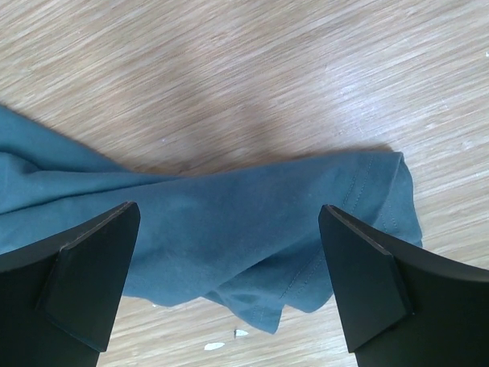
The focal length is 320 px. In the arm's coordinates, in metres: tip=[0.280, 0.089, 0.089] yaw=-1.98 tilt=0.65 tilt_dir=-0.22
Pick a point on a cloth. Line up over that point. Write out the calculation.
Cloth: pixel (232, 239)
Spot straight below the gripper: (238, 187)
Gap right in the picture ≈ -0.001 m
Gap up in the picture ≈ -0.027 m
Picture right, in the arm's axes = (cos(yaw), sin(yaw)) = (cos(-1.98), sin(-1.98)) = (-0.398, -0.917)
Picture up, in the arm's axes = (-sin(yaw), cos(yaw)) = (0.917, -0.398)
Move = gap right × picture right + gap up × picture up = -0.001 × (-0.398, -0.917) + (-0.027) × (0.917, -0.398) = (-0.024, 0.012) m
Goal = tip + move = (0.280, 0.089) + (-0.024, 0.012) = (0.256, 0.101) m
Distance to move = √((-0.024)² + 0.012²) = 0.027 m
Lined up to begin with (within 0.02 m)? 0.027 ≥ 0.02, so no
